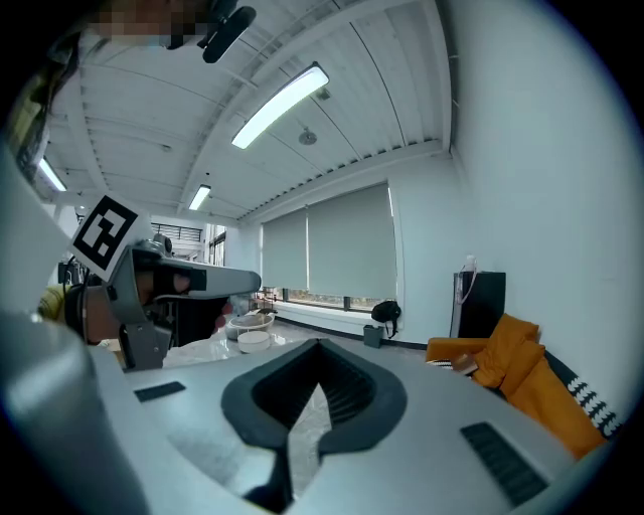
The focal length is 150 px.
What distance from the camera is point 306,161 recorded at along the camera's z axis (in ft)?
7.34

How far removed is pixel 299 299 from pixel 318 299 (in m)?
0.55

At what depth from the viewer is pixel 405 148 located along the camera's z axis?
181.5 centimetres

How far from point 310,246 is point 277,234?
1.14m

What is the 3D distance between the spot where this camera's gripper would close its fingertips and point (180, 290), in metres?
0.12

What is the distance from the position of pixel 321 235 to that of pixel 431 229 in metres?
1.85

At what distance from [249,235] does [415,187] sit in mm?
4278

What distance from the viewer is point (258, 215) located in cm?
393.6

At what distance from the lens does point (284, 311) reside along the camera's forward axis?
3.25 m

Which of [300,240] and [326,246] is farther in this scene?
[300,240]

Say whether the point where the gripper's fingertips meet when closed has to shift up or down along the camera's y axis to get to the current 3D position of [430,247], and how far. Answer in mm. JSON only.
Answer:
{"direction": "up", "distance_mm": 231}

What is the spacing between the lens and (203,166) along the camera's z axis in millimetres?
1918

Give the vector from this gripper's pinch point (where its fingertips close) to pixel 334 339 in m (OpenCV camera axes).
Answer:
(0.231, 1.228, 2.249)

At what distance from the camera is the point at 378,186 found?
7.362ft

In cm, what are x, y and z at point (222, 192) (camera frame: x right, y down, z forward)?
(-216.6, -153.8, 285.2)

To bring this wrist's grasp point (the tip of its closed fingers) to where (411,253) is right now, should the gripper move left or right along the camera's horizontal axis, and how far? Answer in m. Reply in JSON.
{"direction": "right", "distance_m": 1.179}

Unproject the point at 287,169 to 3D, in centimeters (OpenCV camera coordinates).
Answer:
(-59.5, -163.4, 240.8)

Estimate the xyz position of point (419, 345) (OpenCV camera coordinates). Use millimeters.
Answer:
(1268, 1079, 1626)

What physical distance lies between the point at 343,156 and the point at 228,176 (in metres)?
2.08

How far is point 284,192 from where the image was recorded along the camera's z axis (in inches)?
126.68

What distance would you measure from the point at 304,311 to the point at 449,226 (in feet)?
8.95

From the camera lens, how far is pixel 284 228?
138.94 inches

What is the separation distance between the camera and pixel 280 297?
3.72 m

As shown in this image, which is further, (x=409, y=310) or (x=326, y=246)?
(x=326, y=246)

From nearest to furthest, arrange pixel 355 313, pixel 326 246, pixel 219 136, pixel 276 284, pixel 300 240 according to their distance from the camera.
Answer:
pixel 219 136
pixel 355 313
pixel 326 246
pixel 300 240
pixel 276 284

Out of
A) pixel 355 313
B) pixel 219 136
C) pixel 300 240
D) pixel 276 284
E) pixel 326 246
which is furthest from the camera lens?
pixel 276 284

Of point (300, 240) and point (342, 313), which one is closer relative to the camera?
point (342, 313)
